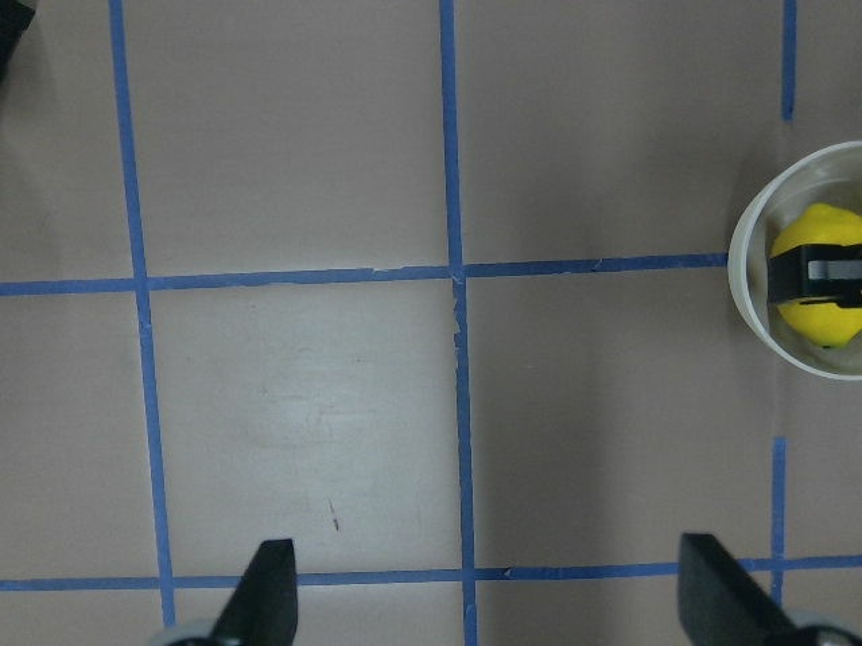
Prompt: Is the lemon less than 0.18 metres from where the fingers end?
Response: no

